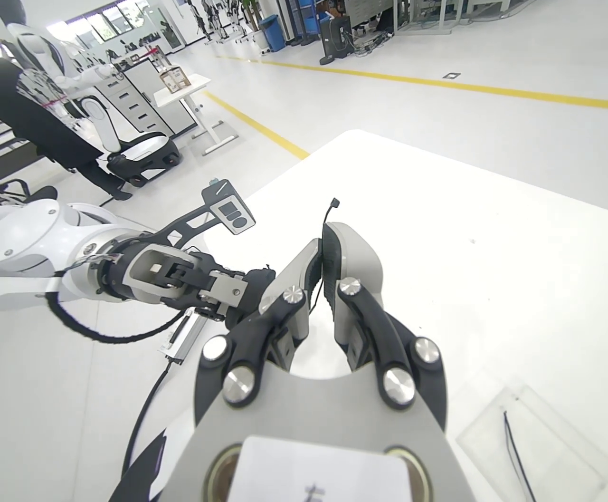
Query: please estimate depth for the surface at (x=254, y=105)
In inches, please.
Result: 124.9 in
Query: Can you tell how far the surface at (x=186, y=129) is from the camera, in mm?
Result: 3335 mm
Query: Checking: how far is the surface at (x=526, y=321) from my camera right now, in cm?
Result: 29.1 cm
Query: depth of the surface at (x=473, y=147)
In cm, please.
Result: 147.8 cm
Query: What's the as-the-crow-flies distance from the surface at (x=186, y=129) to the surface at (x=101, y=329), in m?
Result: 3.069 m
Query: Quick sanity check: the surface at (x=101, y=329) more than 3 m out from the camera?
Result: no
